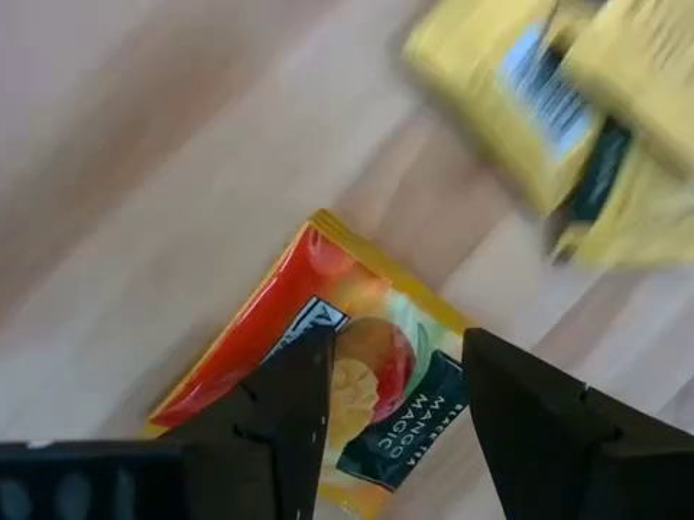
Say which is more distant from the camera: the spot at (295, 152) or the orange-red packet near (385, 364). The orange-red packet near (385, 364)
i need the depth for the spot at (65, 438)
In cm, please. Around 8.3 centimeters
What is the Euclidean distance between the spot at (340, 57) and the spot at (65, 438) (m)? Around 0.080 meters
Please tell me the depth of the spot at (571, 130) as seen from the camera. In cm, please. Around 9.0 centimeters
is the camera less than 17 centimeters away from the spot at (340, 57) Yep
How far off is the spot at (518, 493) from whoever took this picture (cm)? Around 7.8 centimeters
